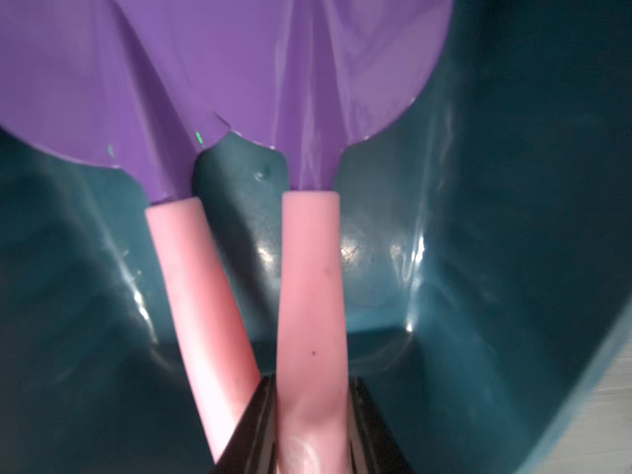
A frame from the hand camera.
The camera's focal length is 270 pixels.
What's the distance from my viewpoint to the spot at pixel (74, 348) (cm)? 10.3
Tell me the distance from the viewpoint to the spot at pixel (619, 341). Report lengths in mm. 57
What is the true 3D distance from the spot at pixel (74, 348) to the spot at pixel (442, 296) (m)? 0.153
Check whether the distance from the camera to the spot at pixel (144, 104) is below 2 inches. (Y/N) N
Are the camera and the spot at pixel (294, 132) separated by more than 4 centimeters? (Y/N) Y
